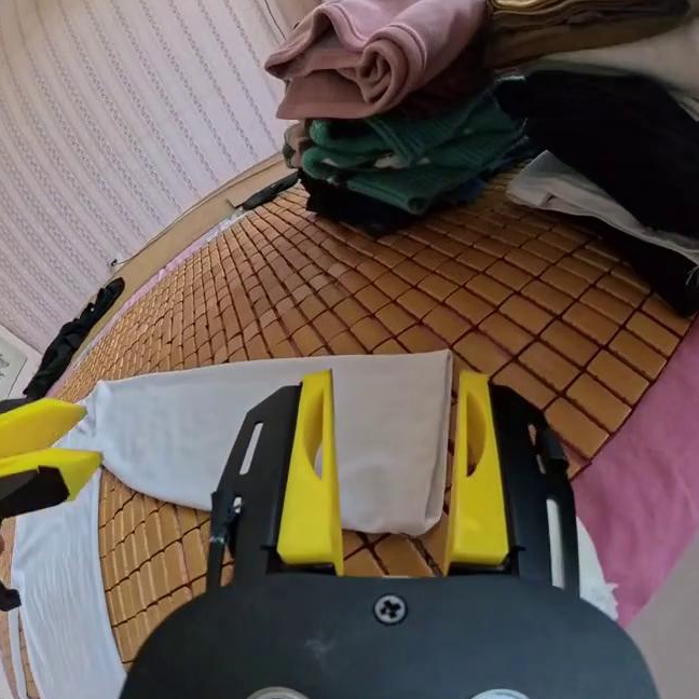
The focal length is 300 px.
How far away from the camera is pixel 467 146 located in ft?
0.981

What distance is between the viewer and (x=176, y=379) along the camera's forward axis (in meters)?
0.346

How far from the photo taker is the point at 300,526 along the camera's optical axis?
2.49 inches

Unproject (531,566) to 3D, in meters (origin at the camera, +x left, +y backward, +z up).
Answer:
(-0.037, -0.046, -0.046)

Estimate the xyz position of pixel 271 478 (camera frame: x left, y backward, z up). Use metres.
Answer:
(0.021, -0.075, -0.033)

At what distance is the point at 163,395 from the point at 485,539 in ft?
1.270

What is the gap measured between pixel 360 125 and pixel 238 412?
1.106 feet

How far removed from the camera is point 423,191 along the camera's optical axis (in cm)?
32.3

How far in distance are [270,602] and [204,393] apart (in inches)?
11.88

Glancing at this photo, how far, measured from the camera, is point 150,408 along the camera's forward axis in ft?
1.105

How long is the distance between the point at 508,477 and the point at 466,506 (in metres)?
0.014

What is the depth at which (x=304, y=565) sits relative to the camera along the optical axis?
0.057 meters

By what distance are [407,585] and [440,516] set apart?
0.130 m

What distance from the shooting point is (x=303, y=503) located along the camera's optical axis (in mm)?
68

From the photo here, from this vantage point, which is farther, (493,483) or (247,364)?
(247,364)

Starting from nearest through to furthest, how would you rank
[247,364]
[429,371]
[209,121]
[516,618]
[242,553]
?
1. [516,618]
2. [242,553]
3. [429,371]
4. [247,364]
5. [209,121]

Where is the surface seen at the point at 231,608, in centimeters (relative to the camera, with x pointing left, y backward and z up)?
(2.4, -4.2, -4.7)

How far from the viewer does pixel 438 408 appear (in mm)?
195

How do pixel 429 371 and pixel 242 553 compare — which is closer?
pixel 242 553

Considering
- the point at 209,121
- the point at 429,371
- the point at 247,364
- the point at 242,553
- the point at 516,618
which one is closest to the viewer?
the point at 516,618

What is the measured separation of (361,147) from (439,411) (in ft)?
0.998

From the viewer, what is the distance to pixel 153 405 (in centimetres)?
33.9

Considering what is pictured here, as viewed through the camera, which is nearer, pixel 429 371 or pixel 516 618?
pixel 516 618
